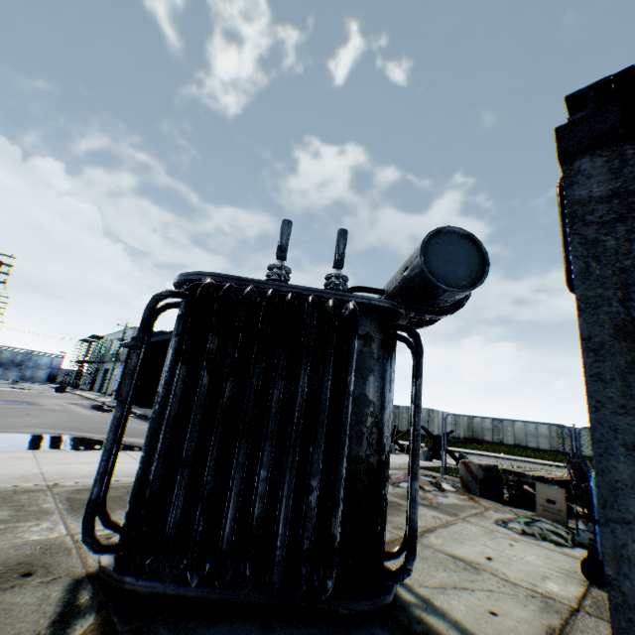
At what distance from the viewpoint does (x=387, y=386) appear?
3545 mm

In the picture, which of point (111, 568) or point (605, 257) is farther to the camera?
point (111, 568)

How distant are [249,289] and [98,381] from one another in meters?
62.3

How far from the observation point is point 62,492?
16.0ft

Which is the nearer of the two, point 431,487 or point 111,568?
point 111,568

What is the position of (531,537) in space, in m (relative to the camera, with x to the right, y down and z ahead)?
(3.83, 3.94, 5.69)

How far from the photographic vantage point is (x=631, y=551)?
1234mm

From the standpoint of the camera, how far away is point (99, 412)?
2067 cm

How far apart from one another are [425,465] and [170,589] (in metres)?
13.0

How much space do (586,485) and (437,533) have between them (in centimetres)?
559

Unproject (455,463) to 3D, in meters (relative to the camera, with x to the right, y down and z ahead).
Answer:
(6.69, 7.08, 15.35)

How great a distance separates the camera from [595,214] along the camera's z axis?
163cm

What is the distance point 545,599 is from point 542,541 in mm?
2568

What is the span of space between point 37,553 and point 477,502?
8572mm

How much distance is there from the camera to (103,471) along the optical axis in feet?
9.26

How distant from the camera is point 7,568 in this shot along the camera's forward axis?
2850mm

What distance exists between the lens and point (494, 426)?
4109cm

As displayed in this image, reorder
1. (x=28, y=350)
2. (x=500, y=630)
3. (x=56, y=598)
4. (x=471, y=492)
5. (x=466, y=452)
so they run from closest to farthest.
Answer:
(x=56, y=598) → (x=500, y=630) → (x=471, y=492) → (x=466, y=452) → (x=28, y=350)

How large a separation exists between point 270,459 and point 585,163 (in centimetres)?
285

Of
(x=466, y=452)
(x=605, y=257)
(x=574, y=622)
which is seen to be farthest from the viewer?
(x=466, y=452)

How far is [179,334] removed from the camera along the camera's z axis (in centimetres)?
346

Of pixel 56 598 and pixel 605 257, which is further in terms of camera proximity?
pixel 56 598

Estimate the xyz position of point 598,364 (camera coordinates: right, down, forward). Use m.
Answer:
(1.29, 0.22, 1.46)
